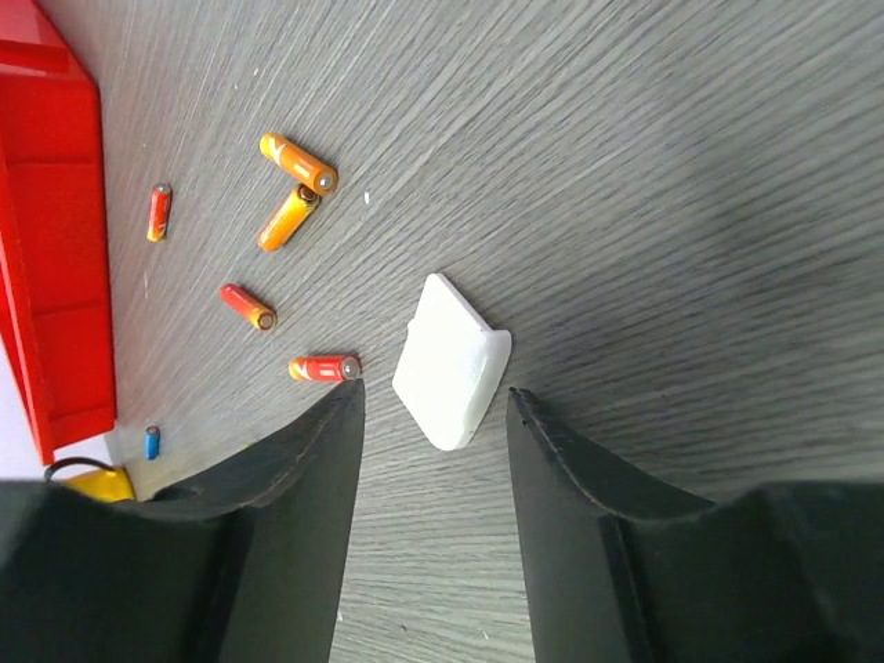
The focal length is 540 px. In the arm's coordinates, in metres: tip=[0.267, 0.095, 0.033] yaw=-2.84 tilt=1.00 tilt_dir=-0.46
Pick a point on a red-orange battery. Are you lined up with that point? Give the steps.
Red-orange battery: pixel (258, 314)
Where the gripper would land, going straight down: (465, 386)
Error right in the picture ≈ -0.133 m
Error up in the picture ≈ 0.000 m
Picture right, in the arm's axes = (cos(yaw), sin(yaw)) = (cos(-2.84), sin(-2.84)) = (-0.955, -0.297)
Picture up, in the arm's axes = (-sin(yaw), cos(yaw)) = (0.297, -0.955)
Move = error right × picture right + error up × picture up = -0.133 × (-0.955, -0.297) + 0.000 × (0.297, -0.955) = (0.127, 0.040) m
Target = tip + move = (0.267, 0.095) + (0.127, 0.040) = (0.394, 0.135) m
Distance to move = √(0.127² + 0.040²) = 0.133 m
Lined up (within 0.02 m)? 0.133 ≥ 0.02, so no
